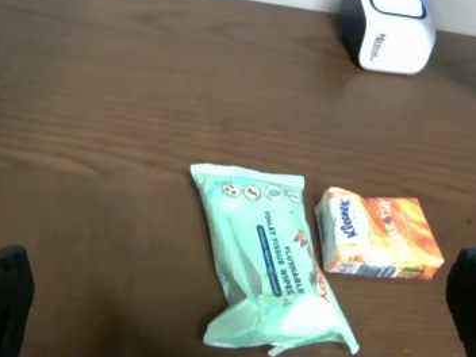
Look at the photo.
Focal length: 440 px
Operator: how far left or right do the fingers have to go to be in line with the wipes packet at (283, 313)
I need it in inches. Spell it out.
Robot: one inch right
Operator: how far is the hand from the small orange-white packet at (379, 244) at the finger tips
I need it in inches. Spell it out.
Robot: eight inches
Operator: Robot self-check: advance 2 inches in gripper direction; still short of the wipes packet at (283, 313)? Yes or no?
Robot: yes
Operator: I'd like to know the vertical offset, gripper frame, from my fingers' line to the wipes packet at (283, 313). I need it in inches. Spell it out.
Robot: five inches down
